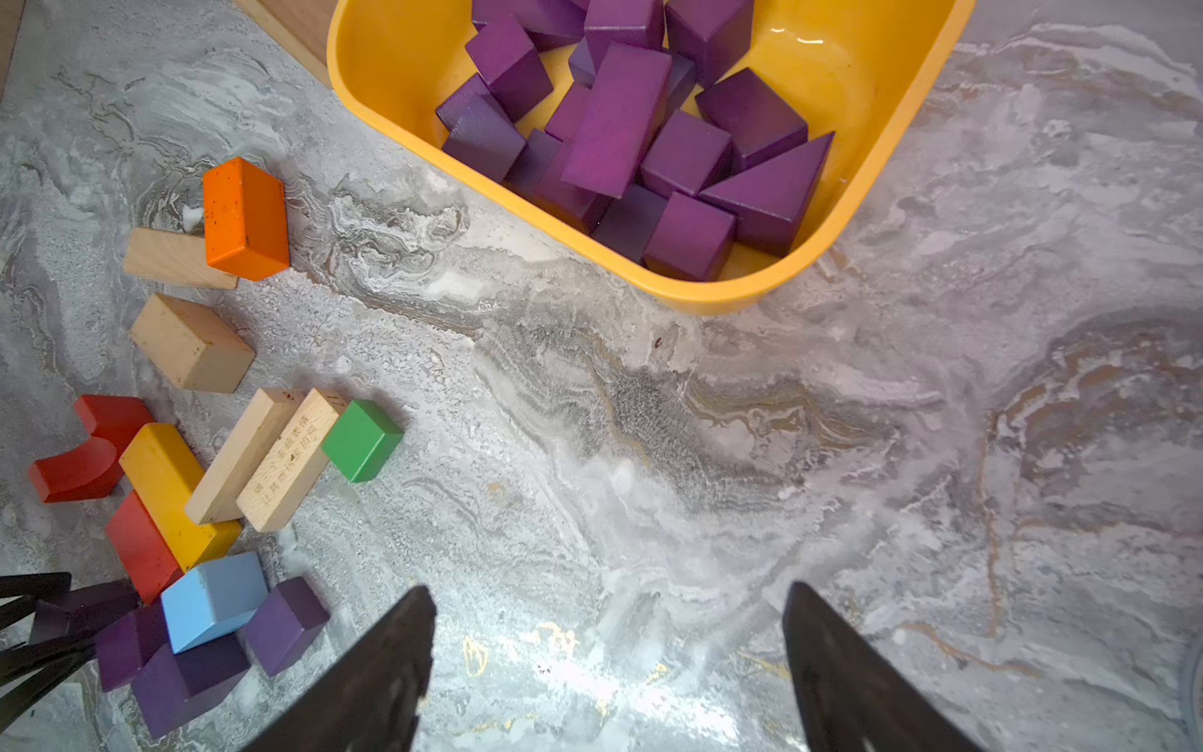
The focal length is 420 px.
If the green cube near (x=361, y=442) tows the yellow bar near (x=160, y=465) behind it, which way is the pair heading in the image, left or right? right
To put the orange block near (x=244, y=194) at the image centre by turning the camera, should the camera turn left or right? left
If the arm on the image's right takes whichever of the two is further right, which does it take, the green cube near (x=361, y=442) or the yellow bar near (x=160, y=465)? the green cube
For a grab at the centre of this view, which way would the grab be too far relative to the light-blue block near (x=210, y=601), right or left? right
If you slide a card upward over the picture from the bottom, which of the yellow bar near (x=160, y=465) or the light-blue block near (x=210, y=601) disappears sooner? the light-blue block
